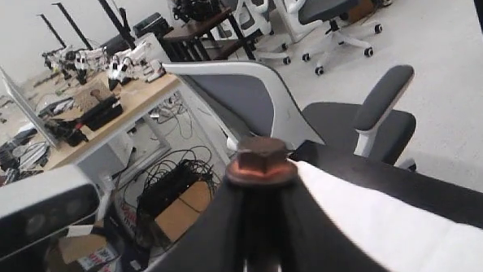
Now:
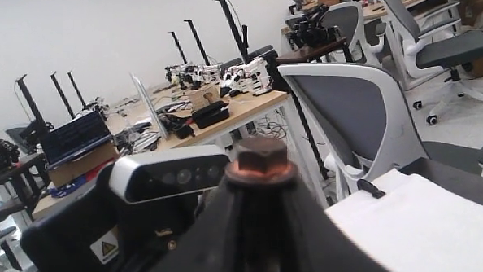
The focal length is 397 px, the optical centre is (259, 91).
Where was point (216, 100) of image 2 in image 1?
[106, 97]
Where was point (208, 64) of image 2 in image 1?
[90, 49]
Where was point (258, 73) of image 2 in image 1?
[146, 58]
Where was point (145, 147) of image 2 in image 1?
[34, 162]
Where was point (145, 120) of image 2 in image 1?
[30, 126]
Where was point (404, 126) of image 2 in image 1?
[290, 110]
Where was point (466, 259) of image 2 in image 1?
hidden
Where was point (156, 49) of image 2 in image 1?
[27, 35]
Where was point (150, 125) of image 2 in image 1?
[36, 132]
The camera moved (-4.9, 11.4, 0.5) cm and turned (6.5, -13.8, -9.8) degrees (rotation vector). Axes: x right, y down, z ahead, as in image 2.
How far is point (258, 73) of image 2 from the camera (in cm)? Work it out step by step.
Match in image 1: (146, 58)
Lens distortion: small
With the camera's turn undone = (146, 58) rotated by (-6.5, 13.8, 9.8) degrees = (248, 94)
Shift in y = 94 − 73 = 21 px
Pixels from centre = 94 − 91 = 3 px
Depth = (focal length × move down − pixels from centre × move ahead) ÷ shift = (397 × 11.4 − 3 × 0.5) ÷ 21 = (4525.8 − 1.5) ÷ 21 = 4524.3 ÷ 21 = 215.4 cm
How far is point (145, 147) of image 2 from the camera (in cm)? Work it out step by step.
Match in image 1: (34, 162)
Lens distortion: small
With the camera's turn undone = (34, 162) rotated by (-6.5, 13.8, 9.8) degrees = (132, 171)
Shift in y = 171 − 147 = 24 px
Pixels from centre = 171 − 91 = 80 px
Depth = (focal length × move down − pixels from centre × move ahead) ÷ shift = (397 × 11.4 − 80 × 0.5) ÷ 24 = (4525.8 − 40) ÷ 24 = 4485.8 ÷ 24 = 186.9 cm
